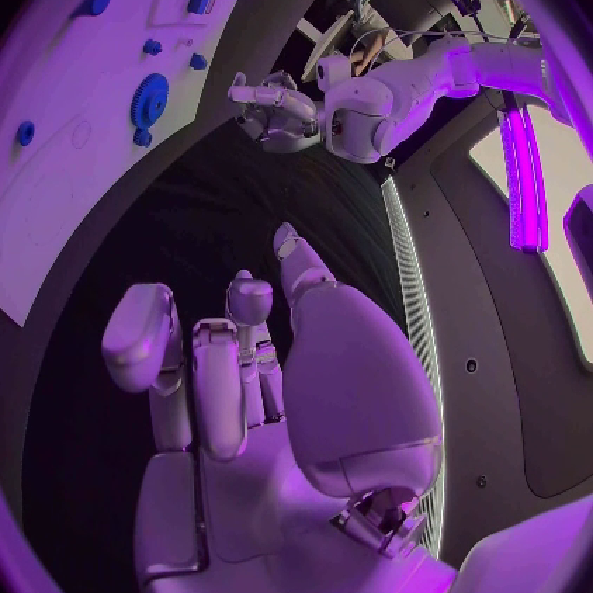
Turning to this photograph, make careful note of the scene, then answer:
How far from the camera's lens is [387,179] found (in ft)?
8.810

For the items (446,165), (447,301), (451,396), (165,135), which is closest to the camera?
(165,135)

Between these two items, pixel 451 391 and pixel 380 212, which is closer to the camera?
pixel 451 391

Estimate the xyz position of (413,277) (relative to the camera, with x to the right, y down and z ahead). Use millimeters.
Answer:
(1140, -160, 1636)

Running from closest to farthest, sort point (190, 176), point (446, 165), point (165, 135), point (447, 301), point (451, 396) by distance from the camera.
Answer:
point (165, 135) < point (190, 176) < point (451, 396) < point (447, 301) < point (446, 165)

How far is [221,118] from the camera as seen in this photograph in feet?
1.356

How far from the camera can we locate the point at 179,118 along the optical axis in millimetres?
241

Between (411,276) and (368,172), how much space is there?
1524 millimetres

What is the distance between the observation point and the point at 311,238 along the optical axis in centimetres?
111.4

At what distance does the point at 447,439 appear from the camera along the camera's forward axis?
0.876 meters

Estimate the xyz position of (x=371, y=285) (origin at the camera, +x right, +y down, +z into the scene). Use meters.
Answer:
(0.570, -0.068, 1.372)

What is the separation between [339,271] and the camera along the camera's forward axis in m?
1.182

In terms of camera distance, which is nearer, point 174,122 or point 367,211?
point 174,122

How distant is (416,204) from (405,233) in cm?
41.0

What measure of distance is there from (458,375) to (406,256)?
1.120 metres

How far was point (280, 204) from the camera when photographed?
96.5 cm

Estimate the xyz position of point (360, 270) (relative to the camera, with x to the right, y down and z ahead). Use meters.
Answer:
(0.470, -0.156, 1.344)

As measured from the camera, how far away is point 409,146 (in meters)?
2.323

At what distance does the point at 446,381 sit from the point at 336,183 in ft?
5.217

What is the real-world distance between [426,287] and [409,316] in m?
0.297

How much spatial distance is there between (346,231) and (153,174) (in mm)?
1323

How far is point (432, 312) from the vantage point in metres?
1.379

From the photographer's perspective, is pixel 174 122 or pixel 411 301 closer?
pixel 174 122
